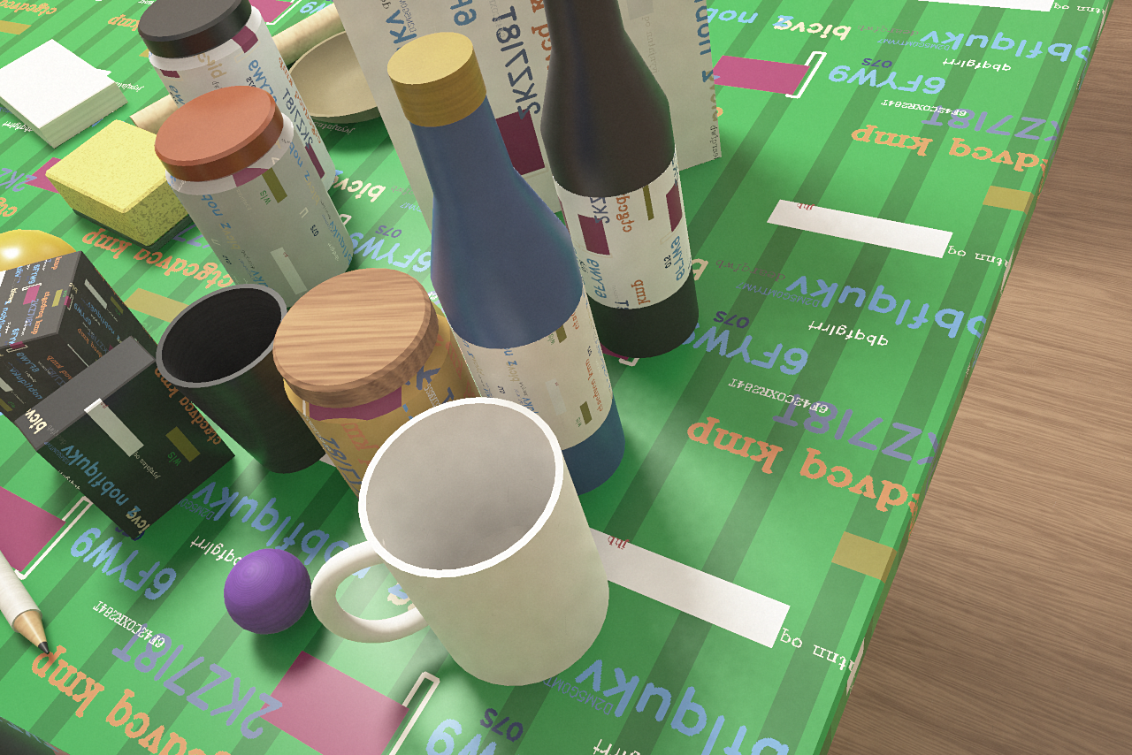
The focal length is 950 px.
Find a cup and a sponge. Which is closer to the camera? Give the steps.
Cup: at (248, 393), depth ≈ 46.0 cm
Sponge: at (121, 186), depth ≈ 66.5 cm
Comparison: 46.0 < 66.5
Closer: cup
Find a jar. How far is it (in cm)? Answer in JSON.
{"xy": [367, 362], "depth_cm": 39.7}
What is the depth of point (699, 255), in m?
0.563
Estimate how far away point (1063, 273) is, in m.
1.688
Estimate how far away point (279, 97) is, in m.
0.612
